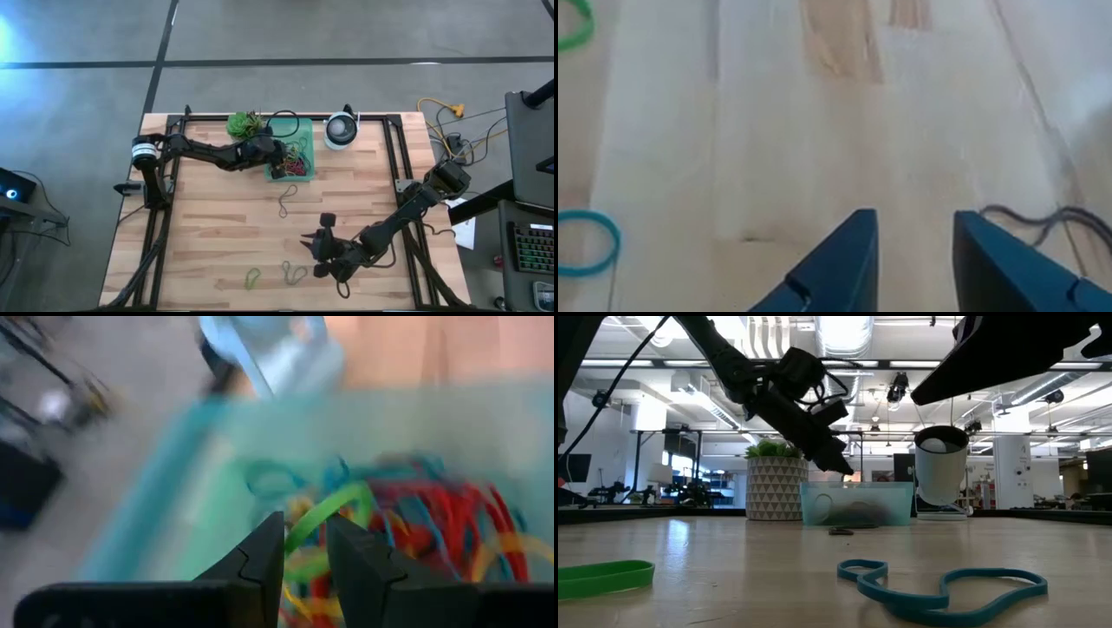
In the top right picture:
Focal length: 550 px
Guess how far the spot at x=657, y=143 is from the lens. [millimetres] About 232 mm.
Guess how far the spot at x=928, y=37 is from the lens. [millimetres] About 326 mm.
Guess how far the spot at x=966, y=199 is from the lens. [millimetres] About 266 mm.
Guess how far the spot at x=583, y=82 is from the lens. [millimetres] About 238 mm.
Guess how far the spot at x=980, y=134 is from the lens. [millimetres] About 293 mm.
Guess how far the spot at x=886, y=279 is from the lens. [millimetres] About 229 mm.
